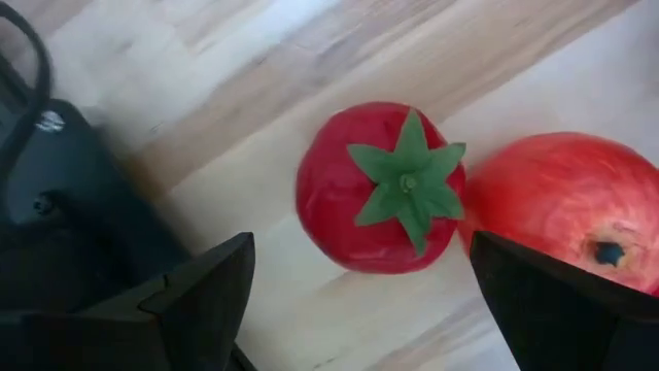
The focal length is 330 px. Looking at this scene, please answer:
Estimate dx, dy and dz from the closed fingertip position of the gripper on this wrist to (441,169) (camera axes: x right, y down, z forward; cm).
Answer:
(2.7, -2.6, 0.5)

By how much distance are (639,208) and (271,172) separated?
0.146 metres

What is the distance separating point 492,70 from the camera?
0.158 m

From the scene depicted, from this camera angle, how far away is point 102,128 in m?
0.164

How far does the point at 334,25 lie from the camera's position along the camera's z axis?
15.3cm

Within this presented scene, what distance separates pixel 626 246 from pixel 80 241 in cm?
20.1

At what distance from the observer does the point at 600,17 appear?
6.00 inches

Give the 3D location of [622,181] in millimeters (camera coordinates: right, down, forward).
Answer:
(99, -2, 113)

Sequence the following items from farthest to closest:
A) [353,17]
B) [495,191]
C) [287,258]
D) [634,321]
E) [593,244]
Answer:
1. [287,258]
2. [353,17]
3. [495,191]
4. [593,244]
5. [634,321]

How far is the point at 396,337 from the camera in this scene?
0.192 metres

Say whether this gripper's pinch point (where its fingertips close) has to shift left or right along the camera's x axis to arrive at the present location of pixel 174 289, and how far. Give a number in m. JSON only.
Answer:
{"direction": "left", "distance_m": 0.042}

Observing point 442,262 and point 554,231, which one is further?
point 442,262

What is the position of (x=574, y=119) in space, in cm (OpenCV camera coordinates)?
(11.9, -3.5, 16.3)

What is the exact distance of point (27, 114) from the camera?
0.496ft

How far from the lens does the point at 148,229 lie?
158mm

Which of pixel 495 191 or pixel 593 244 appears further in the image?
pixel 495 191

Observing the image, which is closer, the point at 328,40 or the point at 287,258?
the point at 328,40

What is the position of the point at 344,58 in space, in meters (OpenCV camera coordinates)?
(0.005, -0.061, 0.156)

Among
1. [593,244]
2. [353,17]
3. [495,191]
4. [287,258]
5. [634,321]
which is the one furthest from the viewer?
[287,258]

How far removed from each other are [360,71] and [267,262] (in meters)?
0.109

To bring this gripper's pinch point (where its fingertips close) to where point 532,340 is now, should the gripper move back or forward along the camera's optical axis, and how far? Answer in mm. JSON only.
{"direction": "back", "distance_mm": 32}

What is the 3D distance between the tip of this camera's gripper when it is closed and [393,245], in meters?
0.016

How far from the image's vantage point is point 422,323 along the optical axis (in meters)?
0.189

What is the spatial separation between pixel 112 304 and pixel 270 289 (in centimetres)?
12.6

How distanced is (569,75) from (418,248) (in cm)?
12.0

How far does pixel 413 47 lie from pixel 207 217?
13.3 centimetres

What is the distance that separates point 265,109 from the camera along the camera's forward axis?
6.36 inches
